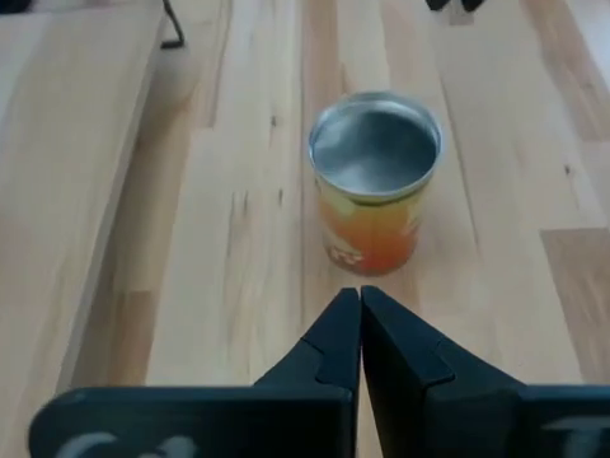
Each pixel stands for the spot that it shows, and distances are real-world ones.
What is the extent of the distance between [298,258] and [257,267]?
0.093ft

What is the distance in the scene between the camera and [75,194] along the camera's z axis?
0.277m

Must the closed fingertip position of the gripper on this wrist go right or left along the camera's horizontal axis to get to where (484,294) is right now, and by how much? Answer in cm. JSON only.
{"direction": "right", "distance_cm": 9.9}

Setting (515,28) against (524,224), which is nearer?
(524,224)

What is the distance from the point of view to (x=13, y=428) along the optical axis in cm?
20.4

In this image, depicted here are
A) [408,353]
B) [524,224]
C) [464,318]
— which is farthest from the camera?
[524,224]

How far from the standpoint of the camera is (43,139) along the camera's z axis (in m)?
0.305

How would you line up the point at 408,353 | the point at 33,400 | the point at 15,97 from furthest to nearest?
1. the point at 15,97
2. the point at 33,400
3. the point at 408,353

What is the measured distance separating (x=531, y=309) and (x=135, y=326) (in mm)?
252

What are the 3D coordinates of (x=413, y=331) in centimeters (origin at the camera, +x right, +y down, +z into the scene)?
(2.1, 1.9, 7.7)

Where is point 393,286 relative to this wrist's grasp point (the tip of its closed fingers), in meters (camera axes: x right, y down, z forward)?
(0.043, 0.017, 0.156)

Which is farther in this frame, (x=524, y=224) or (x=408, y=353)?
(x=524, y=224)

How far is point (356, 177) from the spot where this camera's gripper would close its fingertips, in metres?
0.097

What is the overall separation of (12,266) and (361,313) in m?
0.253

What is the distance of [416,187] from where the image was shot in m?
0.192

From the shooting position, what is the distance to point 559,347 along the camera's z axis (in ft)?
0.759

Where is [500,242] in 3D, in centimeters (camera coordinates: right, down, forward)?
(13.1, 0.9, 27.1)

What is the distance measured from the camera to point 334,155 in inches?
7.93

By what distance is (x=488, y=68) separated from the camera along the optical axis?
1.155 feet

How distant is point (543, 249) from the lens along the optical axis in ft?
0.869

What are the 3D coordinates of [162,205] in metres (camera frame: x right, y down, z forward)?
(-0.109, -0.018, 0.318)

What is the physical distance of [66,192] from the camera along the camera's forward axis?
0.914ft

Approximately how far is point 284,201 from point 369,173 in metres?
0.122

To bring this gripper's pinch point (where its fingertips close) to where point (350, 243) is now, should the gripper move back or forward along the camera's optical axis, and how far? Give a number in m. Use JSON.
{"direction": "forward", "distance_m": 0.128}

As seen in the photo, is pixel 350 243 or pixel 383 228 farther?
pixel 350 243

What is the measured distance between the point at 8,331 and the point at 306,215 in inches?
7.54

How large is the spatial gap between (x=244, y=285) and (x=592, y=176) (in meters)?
0.260
